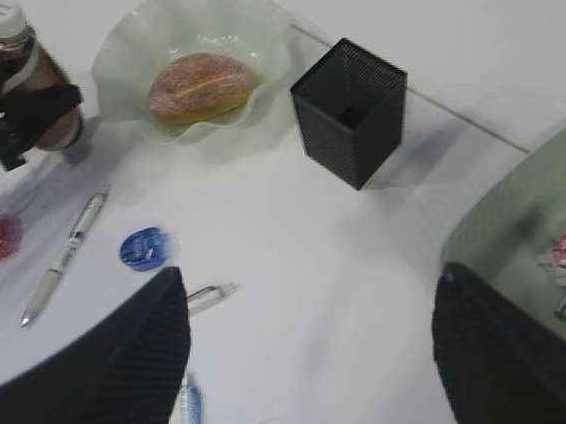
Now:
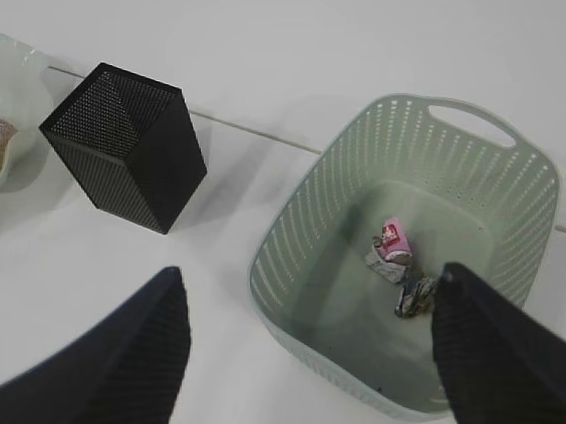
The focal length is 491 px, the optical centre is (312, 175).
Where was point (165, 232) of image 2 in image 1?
[358, 189]
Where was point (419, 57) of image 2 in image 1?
out of view
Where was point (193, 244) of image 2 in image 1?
[381, 203]
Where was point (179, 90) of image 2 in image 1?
[405, 74]
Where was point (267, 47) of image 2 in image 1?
[478, 28]
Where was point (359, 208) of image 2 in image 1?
[540, 208]
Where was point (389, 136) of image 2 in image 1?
out of view
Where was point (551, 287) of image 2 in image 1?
out of view
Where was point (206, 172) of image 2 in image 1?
[400, 142]
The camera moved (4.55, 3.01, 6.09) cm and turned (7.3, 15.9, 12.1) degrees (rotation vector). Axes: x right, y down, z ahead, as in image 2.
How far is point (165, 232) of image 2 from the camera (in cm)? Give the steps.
In image 1: (358, 189)
Lens distortion: small
Corrected for the turn = (358, 189) rotated by (-7.3, -15.9, -12.1) degrees = (230, 257)
Parallax in x = 230 − 165 = 65 px
Pixels from centre = 230 − 312 = -82 px
Depth = (focal length × move right − pixels from centre × move ahead) ÷ parallax = (491 × 4.55 − (-82) × 6.09) ÷ 65 = (2234.05 − (-499.38)) ÷ 65 = 2733.43 ÷ 65 = 42.1 cm
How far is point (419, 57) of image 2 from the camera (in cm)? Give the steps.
In image 1: out of view, so can't triangulate
Estimated depth ≈ 53.2 cm
